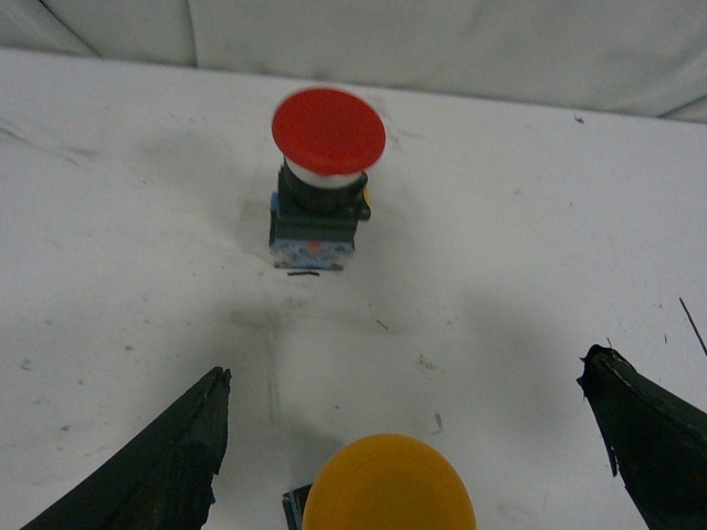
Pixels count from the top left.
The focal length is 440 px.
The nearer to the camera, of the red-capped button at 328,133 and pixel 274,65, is the red-capped button at 328,133.
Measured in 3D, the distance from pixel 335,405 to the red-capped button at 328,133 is 104 millimeters.
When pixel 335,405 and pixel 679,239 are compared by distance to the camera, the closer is pixel 335,405.
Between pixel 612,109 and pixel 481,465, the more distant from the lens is pixel 612,109.
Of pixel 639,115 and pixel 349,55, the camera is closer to pixel 349,55.
